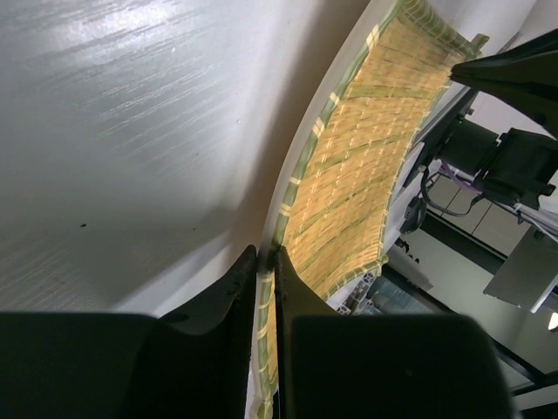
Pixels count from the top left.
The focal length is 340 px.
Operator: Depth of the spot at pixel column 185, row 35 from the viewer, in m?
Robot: around 0.079 m
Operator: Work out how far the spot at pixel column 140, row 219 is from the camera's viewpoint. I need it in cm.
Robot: around 10.2 cm
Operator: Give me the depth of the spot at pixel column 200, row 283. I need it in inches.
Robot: around 6.3 in
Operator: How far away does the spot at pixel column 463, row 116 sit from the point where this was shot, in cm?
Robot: around 46.0 cm
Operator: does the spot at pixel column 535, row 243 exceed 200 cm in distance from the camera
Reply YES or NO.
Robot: NO
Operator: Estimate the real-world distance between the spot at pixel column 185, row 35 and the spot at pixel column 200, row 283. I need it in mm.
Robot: around 110 mm
